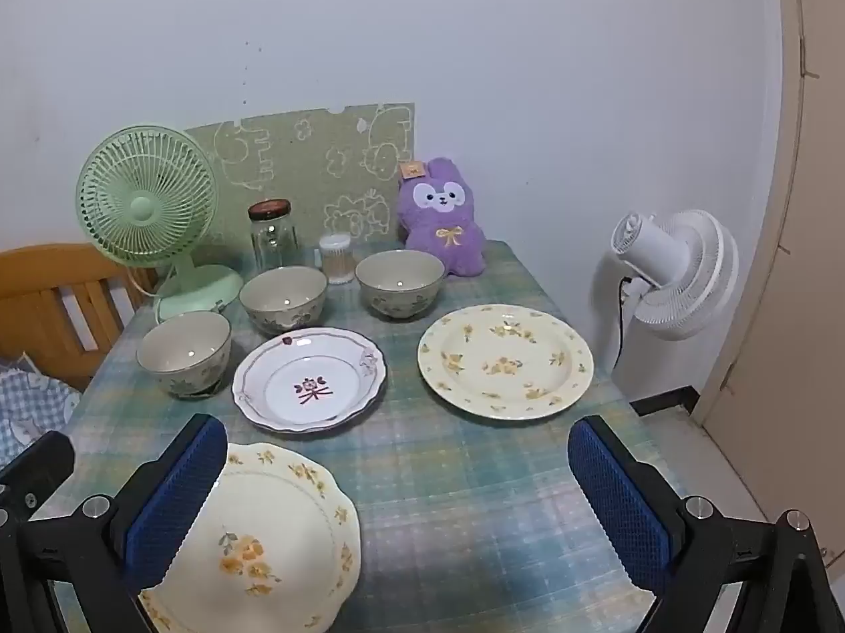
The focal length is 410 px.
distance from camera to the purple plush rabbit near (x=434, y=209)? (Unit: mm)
~665 mm.
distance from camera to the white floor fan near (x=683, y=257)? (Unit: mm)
~665 mm.
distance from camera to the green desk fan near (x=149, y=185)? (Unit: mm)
~460 mm.
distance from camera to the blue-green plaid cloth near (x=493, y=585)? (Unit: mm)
~258 mm.
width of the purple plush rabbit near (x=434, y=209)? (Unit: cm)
~11.6 cm.
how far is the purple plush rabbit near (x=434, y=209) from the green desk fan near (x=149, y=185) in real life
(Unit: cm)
~44.1 cm.
